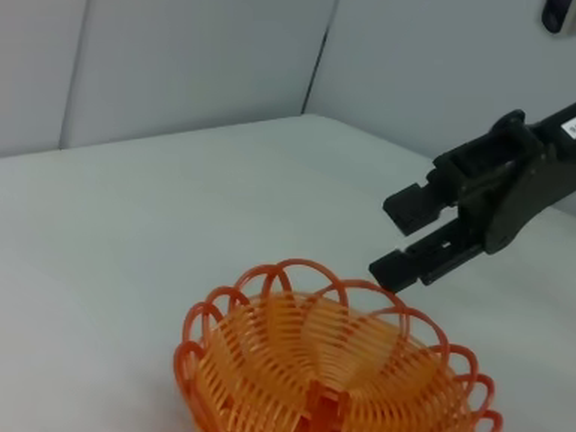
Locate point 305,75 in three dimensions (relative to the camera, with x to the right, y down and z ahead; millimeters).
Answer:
(17, -138, 897)

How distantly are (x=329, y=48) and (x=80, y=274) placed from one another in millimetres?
537

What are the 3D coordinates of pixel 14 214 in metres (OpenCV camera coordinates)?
(-0.148, -0.001, 0.487)

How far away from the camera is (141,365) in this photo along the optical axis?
38.4 centimetres

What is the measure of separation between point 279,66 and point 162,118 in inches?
6.84

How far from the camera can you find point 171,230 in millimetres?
531

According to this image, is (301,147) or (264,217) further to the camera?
(301,147)

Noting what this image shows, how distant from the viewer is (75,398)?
0.348m

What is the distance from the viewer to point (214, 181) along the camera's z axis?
0.639 metres

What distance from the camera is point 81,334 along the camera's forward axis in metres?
0.393

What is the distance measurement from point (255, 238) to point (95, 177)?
4.34 inches

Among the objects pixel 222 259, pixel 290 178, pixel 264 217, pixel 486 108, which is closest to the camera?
pixel 222 259

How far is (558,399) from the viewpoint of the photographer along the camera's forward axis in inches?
18.93

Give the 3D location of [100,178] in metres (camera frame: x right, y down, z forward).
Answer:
(-0.119, -0.024, 0.578)

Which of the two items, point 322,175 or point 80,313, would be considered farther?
point 322,175

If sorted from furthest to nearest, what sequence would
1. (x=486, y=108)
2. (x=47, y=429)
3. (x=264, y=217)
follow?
(x=486, y=108) → (x=264, y=217) → (x=47, y=429)

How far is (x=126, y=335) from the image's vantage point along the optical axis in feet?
1.322

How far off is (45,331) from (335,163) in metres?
0.426

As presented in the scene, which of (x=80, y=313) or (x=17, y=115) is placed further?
(x=17, y=115)

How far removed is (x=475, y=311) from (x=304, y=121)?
37.6 centimetres

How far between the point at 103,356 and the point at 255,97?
469 mm

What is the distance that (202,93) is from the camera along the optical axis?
73.3cm

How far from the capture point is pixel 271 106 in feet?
2.811
